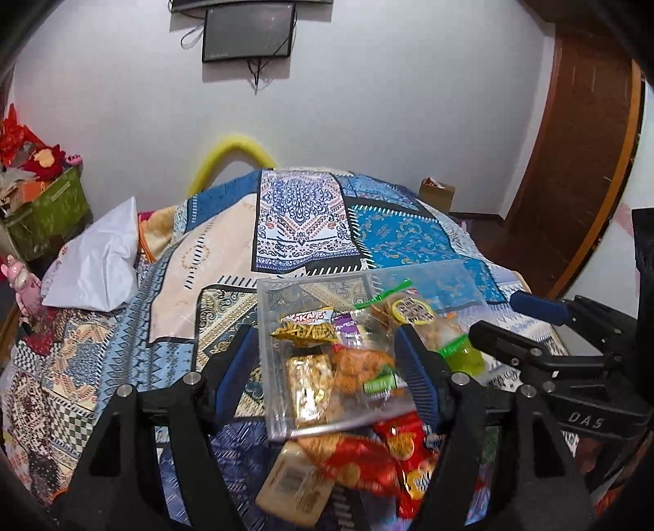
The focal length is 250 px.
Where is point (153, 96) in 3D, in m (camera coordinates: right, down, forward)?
(-0.828, -0.796, 0.774)

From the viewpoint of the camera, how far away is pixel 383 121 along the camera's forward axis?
1165 millimetres

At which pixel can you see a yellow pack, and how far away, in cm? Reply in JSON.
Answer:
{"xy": [305, 329], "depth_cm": 23.7}

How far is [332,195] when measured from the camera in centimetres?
48.1

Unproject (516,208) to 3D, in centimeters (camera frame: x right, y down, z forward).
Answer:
(159.3, -47.2, 165.2)

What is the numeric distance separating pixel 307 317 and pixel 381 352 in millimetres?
84

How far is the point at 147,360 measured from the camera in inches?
10.04

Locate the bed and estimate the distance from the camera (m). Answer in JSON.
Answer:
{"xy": [310, 228], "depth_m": 0.427}

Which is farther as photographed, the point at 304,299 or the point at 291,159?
the point at 291,159

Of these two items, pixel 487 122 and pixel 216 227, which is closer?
pixel 216 227

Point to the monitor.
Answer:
[248,35]

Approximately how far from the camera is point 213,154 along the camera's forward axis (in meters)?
1.064

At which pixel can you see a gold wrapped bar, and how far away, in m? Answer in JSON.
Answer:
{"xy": [308, 383], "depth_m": 0.218}

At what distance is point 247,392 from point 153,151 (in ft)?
4.239

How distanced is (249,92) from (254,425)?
1.230m

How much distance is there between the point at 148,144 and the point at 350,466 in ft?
4.682

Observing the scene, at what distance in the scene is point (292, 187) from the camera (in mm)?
476

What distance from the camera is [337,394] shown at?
19.7 cm

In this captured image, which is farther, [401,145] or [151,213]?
[401,145]

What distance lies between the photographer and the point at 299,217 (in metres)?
0.439

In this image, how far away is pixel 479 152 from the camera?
139.1cm

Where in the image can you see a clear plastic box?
[286, 294]
